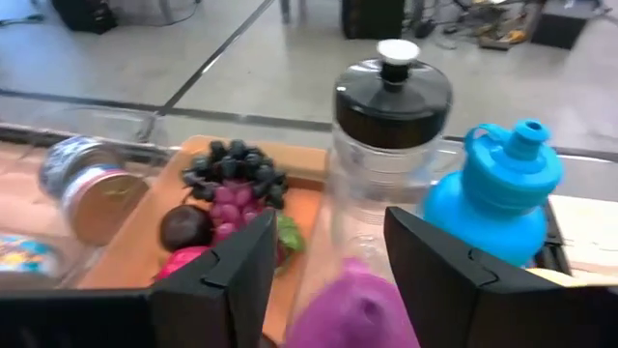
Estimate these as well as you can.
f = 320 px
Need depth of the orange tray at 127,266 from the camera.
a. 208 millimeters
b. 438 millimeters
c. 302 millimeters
c
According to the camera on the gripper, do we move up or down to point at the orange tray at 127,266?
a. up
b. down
b
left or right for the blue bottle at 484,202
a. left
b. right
b
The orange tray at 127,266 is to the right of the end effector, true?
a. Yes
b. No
b
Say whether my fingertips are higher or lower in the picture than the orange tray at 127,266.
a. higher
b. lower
a
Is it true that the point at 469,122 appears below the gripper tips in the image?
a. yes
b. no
b
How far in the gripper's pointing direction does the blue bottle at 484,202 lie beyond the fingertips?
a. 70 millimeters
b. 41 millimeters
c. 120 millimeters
a
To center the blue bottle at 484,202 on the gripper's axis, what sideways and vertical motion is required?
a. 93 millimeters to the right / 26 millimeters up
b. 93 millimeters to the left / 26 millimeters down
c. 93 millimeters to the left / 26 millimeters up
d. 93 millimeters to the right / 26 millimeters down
d
